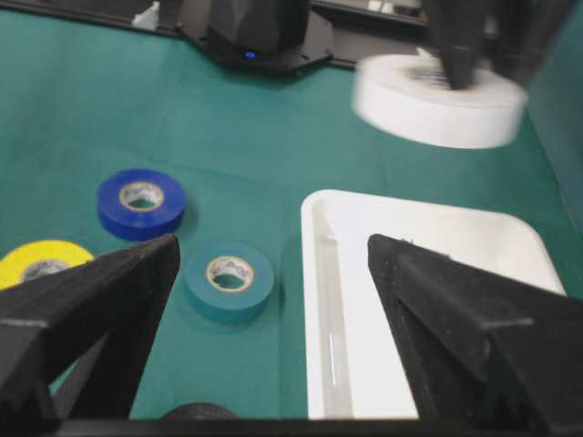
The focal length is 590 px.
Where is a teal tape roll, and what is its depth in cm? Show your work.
Location: (223, 302)
Endpoints: (190, 291), (273, 272)
Span in the image = sqrt((273 - 190)^2 + (291 - 272)^2) = 85 px
Physical span: about 6.8 cm
Distance from the camera = focal length * physical span / span in the image = 590 * 6.8 / 85 = 47.2 cm
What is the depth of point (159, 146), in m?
0.573
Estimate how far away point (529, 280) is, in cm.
51.8
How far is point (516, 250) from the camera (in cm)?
53.9
